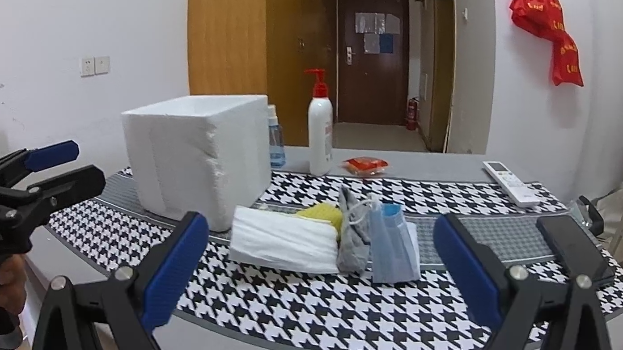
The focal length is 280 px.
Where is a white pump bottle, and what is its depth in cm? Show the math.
Location: (320, 136)
Edges: (318, 68), (322, 175)
Span in pixels = √((322 − 318)² + (175 − 68)²) = 107 px
Actual span ≈ 19.9 cm
Depth = focal length × actual span ÷ span in pixels = 280 × 19.9 ÷ 107 = 52.1 cm
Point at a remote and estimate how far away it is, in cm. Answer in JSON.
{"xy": [510, 183], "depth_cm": 40.6}
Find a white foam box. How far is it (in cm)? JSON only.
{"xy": [195, 158], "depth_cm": 30.7}
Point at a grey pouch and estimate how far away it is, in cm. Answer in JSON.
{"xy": [352, 234], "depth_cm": 27.7}
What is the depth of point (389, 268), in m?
0.24
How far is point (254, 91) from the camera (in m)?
1.60
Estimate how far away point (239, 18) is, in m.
1.49
